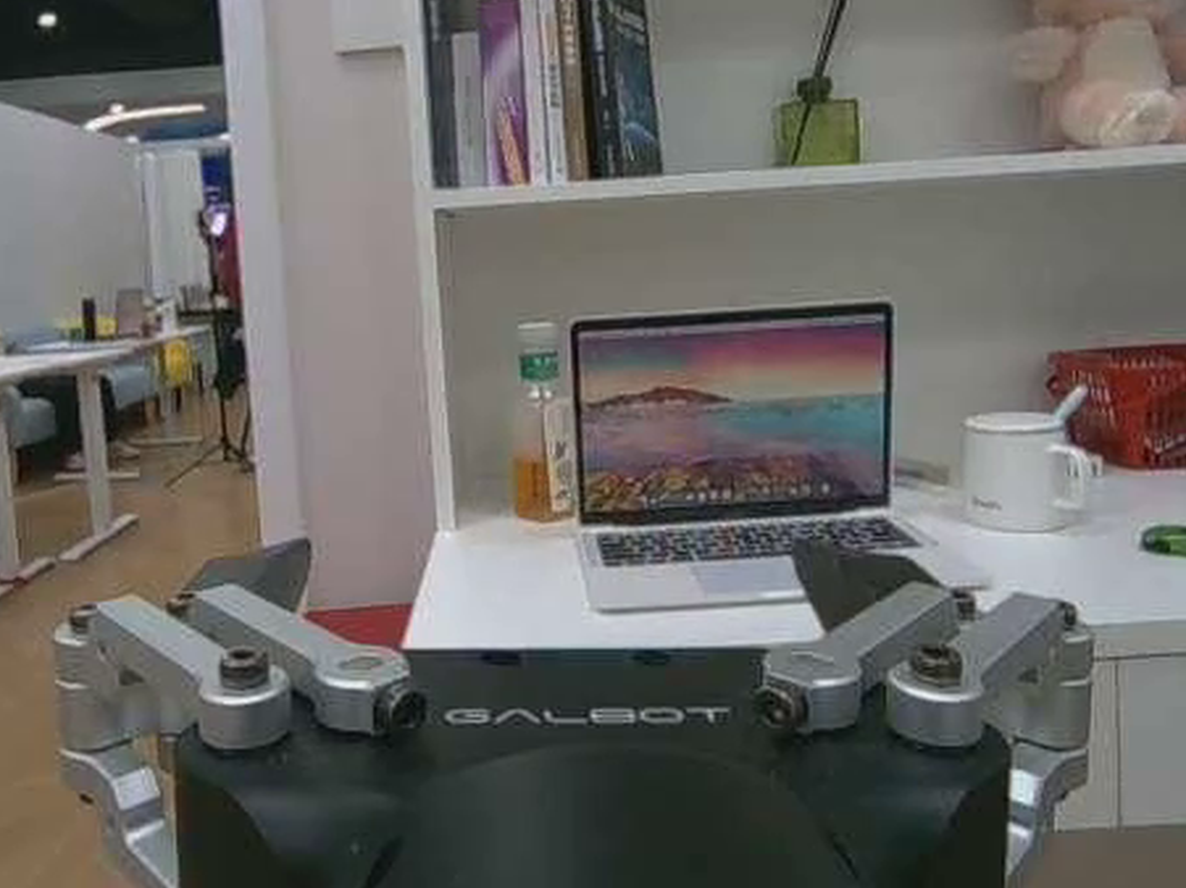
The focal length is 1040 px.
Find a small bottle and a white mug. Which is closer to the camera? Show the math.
Small bottle: pixel (540, 450), depth ≈ 105.1 cm
White mug: pixel (1026, 476), depth ≈ 91.4 cm
Compare the depths: 91.4 < 105.1
Closer: white mug
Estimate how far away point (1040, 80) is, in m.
1.143
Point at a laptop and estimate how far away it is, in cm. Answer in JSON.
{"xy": [735, 426], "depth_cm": 96.6}
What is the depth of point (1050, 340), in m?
1.260
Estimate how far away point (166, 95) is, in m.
6.803
